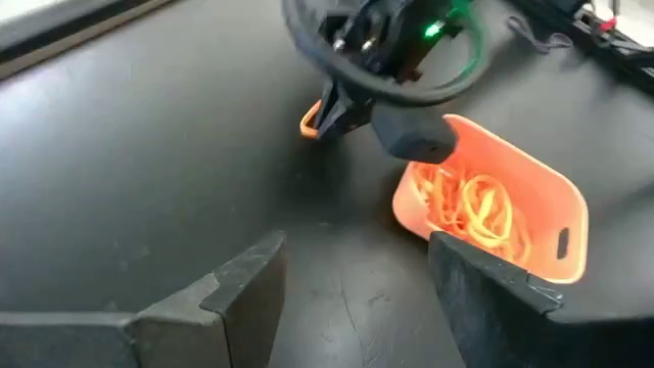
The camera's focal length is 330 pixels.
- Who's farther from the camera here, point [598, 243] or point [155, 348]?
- Point [598, 243]
